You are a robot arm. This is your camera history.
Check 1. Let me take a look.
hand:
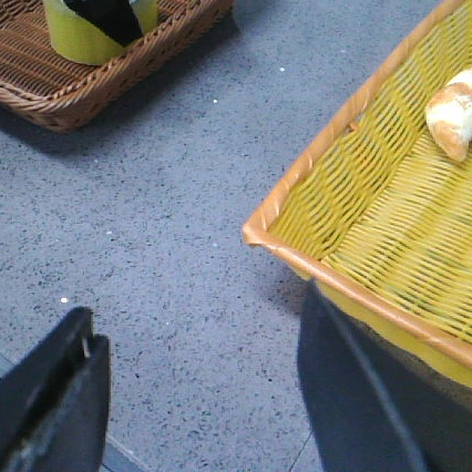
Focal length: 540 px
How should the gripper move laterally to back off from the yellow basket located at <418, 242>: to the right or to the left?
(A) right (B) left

(B) left

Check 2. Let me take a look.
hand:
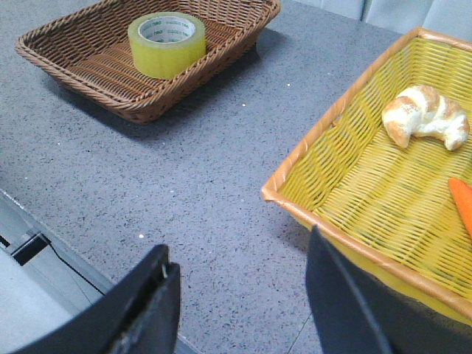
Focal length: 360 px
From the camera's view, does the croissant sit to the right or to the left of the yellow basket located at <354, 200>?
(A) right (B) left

(A) right

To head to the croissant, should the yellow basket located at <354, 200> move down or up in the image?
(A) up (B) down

(A) up

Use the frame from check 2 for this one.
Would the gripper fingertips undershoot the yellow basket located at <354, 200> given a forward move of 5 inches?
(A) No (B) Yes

(B) Yes

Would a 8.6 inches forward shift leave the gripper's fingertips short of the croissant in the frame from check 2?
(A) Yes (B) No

(A) Yes

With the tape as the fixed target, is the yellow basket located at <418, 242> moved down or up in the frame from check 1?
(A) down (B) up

(B) up

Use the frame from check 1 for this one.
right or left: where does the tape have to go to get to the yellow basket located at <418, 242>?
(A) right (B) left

(A) right

